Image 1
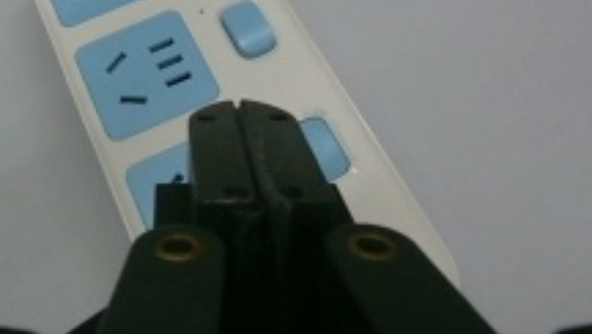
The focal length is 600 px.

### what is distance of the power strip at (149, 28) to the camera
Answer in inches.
7 inches

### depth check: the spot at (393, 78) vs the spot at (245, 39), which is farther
the spot at (393, 78)

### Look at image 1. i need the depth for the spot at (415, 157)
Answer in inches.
8 inches

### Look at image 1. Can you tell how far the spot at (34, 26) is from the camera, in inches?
8 inches

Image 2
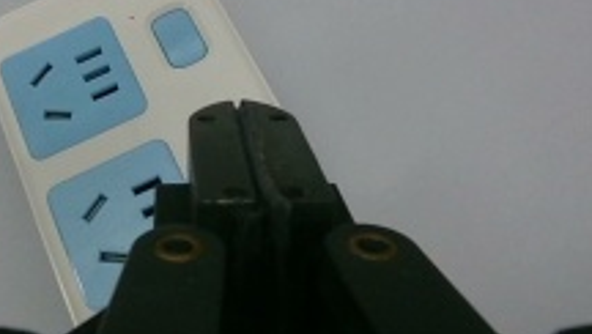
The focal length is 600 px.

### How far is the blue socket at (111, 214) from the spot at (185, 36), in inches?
2 inches

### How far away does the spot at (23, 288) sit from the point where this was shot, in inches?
7 inches

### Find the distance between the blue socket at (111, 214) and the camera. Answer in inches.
6 inches

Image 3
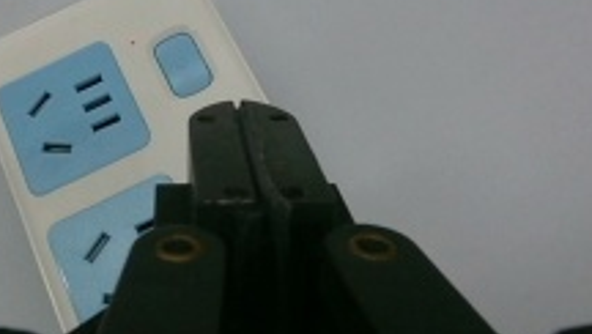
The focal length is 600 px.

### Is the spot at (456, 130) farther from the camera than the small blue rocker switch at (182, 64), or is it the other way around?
the spot at (456, 130)

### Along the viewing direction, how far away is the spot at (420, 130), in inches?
7 inches

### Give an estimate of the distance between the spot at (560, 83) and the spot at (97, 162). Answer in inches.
6 inches

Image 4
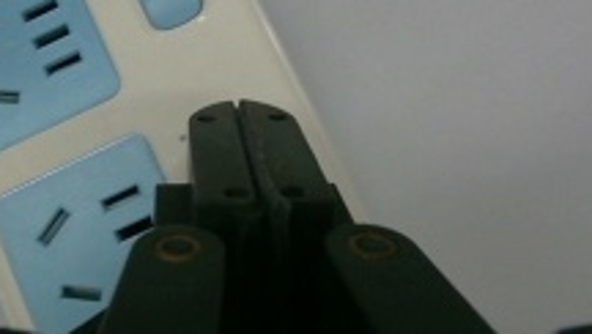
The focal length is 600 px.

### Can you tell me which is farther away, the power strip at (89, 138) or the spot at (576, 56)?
the spot at (576, 56)

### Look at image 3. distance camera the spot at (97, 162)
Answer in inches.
6 inches

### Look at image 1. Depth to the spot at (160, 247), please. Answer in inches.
3 inches

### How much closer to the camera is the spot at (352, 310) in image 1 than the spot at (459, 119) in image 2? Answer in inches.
5 inches

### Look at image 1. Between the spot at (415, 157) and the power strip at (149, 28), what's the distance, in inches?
4 inches

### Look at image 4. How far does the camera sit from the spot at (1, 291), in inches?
4 inches

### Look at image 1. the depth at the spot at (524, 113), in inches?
8 inches

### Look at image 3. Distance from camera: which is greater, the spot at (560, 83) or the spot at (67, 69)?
the spot at (560, 83)

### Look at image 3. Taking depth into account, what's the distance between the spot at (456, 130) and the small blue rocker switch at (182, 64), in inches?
3 inches

